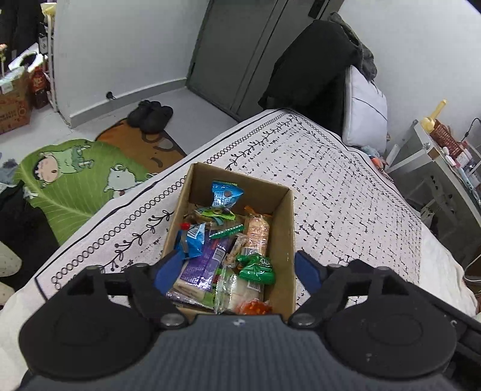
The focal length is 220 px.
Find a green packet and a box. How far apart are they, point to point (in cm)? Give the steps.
Green packet: at (258, 269), depth: about 28.0 cm
Box: at (266, 197), depth: about 34.8 cm
Difference in the image plane: about 9.6 cm
Depth difference = 34.8 - 28.0 = 6.8 cm
Total distance = sqrt(difference in the image plane^2 + depth difference^2) = sqrt(9.6^2 + 6.8^2) = 11.8 cm
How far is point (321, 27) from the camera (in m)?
0.536
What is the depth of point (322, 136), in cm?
65.3
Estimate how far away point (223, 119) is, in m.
1.399
